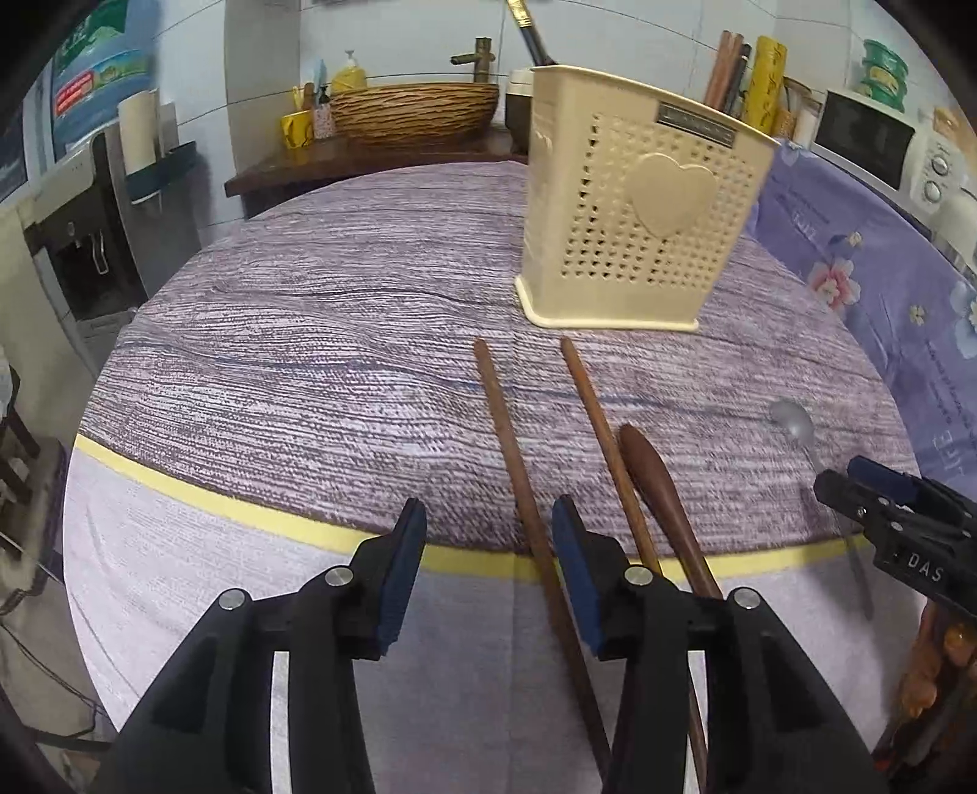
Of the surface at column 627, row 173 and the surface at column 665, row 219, the surface at column 627, row 173 is higher.
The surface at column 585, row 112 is 13 centimeters above the tabletop.
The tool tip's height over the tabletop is 2 centimeters.
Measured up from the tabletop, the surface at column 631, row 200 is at 9 centimeters.
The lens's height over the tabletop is 14 centimeters.
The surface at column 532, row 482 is 0 centimeters above the tabletop.
